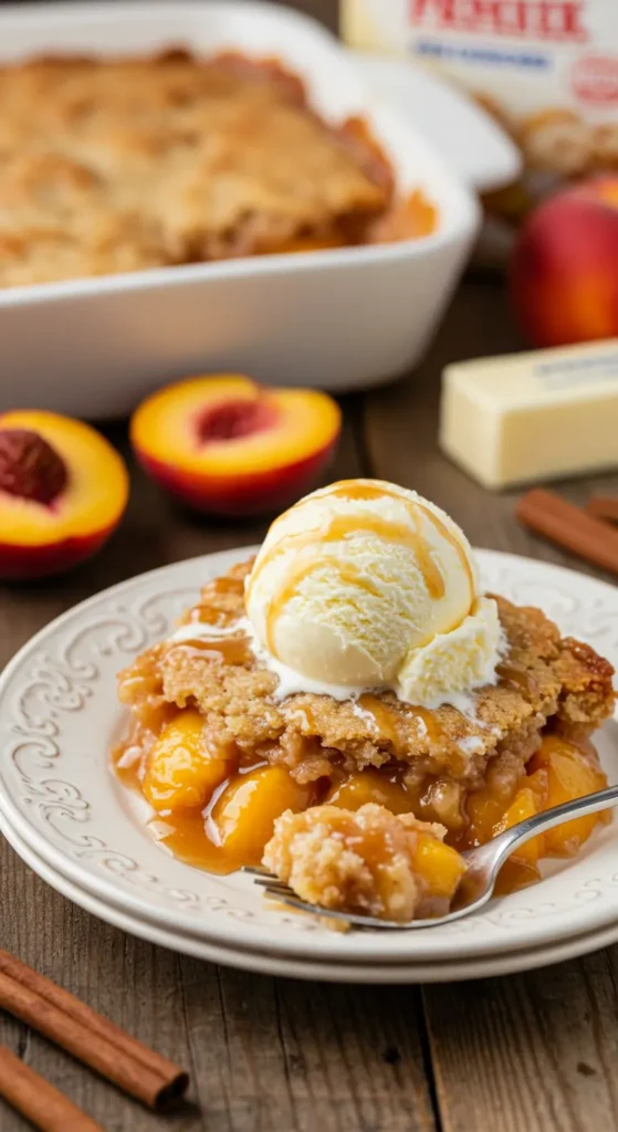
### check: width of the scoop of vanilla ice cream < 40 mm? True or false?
false

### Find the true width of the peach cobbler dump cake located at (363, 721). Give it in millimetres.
122 mm

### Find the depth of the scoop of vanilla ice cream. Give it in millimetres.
571 mm

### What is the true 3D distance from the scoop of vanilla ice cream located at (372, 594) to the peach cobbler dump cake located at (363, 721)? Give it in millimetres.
34 mm

